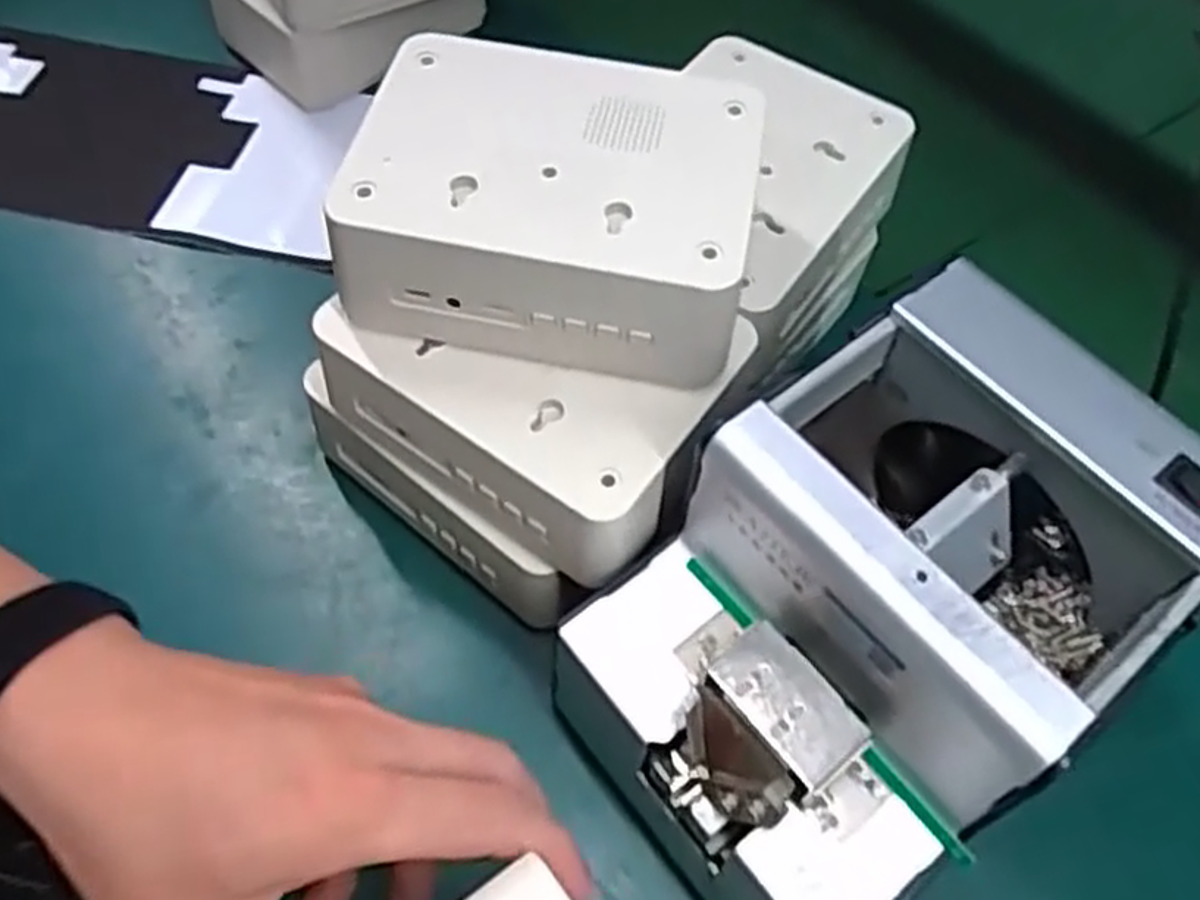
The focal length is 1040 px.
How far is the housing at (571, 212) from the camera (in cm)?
37.6
